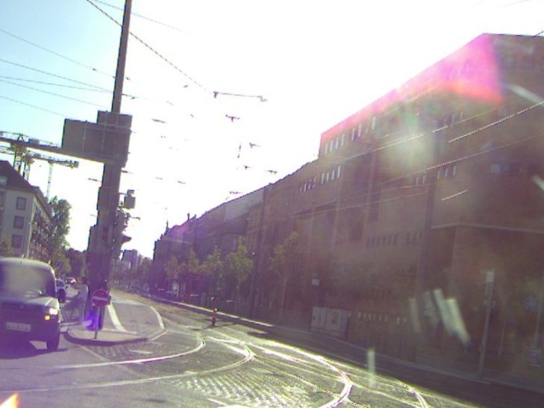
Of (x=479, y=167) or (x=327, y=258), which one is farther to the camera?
(x=327, y=258)

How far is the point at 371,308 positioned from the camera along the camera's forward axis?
222 ft

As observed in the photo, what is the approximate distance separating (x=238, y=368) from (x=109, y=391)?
6.32 metres

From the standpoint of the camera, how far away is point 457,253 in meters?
55.1

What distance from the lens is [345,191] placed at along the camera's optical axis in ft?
263

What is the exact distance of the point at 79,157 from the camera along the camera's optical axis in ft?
76.4

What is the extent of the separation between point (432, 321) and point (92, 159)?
1599 inches

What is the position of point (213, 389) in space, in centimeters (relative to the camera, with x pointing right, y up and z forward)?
(-94, -287, 1171)

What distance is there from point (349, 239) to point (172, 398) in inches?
2763

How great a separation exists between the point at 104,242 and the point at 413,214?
42050mm

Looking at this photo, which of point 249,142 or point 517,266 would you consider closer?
point 249,142

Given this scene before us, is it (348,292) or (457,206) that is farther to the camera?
(348,292)

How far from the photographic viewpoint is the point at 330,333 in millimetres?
39256

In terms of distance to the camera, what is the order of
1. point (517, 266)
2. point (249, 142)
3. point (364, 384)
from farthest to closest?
point (517, 266) → point (249, 142) → point (364, 384)

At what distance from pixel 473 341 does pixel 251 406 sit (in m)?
41.4

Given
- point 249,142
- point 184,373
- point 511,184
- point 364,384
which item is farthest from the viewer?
point 511,184

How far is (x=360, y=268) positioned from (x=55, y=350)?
4977 cm

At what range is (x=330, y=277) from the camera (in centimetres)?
7240

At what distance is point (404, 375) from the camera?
21349mm

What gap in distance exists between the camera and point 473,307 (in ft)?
193

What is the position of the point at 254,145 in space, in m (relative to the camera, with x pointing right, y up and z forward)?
(-0.57, 1.53, 20.68)

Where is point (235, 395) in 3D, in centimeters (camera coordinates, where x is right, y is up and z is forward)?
(-57, -289, 1152)

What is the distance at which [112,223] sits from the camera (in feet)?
76.5
